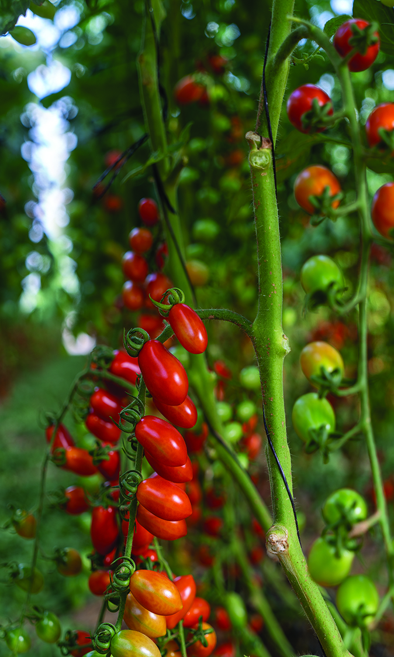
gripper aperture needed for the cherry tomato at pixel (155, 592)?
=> 2.5 centimetres
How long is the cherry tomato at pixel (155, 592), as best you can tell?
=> 3.9 centimetres
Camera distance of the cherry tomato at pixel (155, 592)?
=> 43.0 centimetres
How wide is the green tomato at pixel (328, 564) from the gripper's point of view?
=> 2.7 centimetres
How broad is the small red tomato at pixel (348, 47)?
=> 2.8 centimetres
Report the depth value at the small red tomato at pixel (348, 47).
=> 42.4 centimetres
